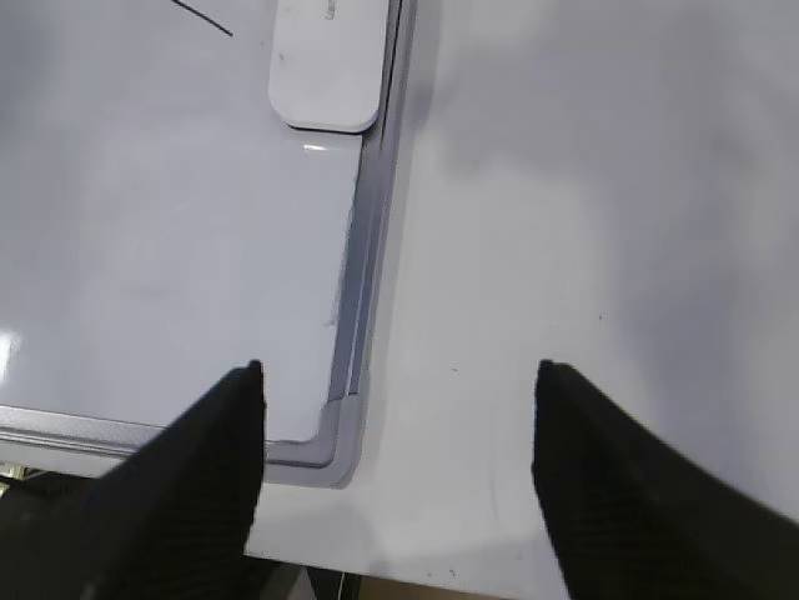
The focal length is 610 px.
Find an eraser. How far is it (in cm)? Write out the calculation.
Pixel: (328, 64)
Opposite edges: (272, 58), (382, 68)
Size in the image = √((382 - 272)² + (68 - 58)²) = 110 px
Actual size ≈ 6.0 cm
Distance = focal length × actual size / size in the image = 610 × 6.0 / 110 = 33.3 cm
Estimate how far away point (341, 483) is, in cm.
31.5
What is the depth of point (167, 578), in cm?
7.6
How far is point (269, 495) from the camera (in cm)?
32.8
